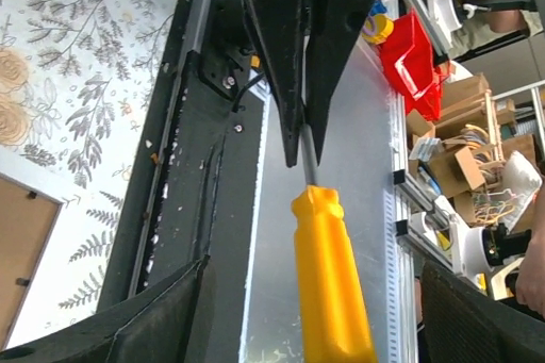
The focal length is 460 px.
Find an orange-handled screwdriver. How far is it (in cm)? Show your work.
Location: (333, 289)
Edges: (295, 263), (353, 251)
Apparent span = √((353 − 295)² + (263 − 251)²) = 59 px
Actual span ≈ 1.7 cm
Distance from the camera = focal length × actual span / apparent span = 460 × 1.7 / 59 = 13.3 cm
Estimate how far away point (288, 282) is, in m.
0.556
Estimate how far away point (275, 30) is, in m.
0.165
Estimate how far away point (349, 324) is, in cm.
11.5
